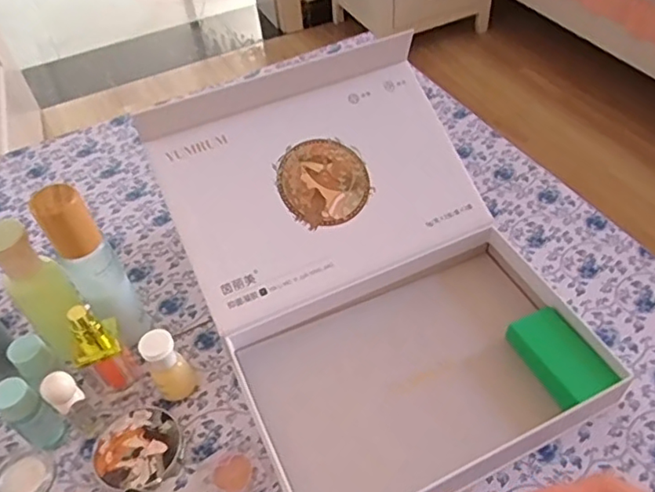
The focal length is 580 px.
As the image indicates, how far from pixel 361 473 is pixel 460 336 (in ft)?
0.519

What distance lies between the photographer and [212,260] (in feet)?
1.737

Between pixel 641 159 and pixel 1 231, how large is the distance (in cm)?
162.2

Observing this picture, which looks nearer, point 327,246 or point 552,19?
point 327,246

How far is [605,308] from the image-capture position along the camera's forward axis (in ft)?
1.808

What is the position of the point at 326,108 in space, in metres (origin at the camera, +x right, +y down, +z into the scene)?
(0.000, -0.140, 0.592)

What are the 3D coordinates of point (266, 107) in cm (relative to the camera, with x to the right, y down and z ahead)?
(-6.0, -13.8, 58.2)

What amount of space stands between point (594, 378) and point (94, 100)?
1897 mm

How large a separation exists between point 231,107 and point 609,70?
1611 mm

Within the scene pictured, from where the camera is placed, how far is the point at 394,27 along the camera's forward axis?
1992 millimetres

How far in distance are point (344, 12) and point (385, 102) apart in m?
1.714

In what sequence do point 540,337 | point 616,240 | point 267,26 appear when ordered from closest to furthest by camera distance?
point 540,337
point 616,240
point 267,26

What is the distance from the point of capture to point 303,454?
46.1cm

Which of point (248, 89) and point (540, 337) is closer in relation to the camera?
point (540, 337)

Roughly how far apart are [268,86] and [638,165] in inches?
54.01

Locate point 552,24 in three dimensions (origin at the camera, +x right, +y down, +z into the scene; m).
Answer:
(0.767, -0.753, 1.940)

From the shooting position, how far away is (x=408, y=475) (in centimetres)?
43.9

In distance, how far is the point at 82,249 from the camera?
0.461m

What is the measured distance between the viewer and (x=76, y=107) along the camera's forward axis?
1964 millimetres

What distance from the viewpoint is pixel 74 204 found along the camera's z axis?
449 millimetres

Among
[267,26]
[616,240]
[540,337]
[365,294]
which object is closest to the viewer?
[540,337]

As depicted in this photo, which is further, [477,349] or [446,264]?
[446,264]

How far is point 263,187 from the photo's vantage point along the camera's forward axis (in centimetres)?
55.6
